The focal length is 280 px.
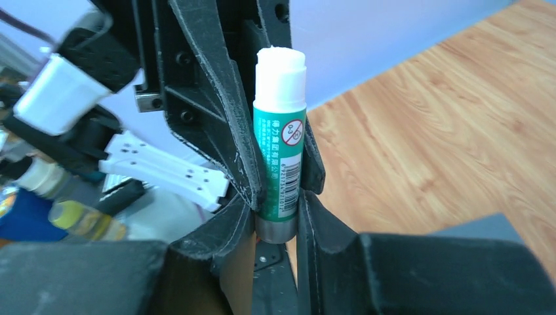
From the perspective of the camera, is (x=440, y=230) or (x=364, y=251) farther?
(x=440, y=230)

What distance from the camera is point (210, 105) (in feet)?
0.416

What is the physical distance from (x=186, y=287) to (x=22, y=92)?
56.5 centimetres

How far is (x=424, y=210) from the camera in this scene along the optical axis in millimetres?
476

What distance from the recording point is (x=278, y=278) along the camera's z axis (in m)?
0.517

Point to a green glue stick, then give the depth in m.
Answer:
(280,131), 0.098 m

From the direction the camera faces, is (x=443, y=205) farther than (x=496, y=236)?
Yes

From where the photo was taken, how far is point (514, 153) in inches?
18.24

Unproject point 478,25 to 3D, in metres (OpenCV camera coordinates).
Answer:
(0.472, -0.302, 0.647)

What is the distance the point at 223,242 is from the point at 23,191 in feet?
9.457

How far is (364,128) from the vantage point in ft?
2.058

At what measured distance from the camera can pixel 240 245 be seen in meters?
0.070

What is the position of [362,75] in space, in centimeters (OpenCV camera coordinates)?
(23.6, -21.7, 75.5)

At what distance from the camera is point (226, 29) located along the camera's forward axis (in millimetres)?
139

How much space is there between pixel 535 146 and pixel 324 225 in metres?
0.551

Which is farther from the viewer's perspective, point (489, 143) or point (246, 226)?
point (489, 143)

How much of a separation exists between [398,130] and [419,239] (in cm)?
60.6

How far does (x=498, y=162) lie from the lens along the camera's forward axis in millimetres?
466
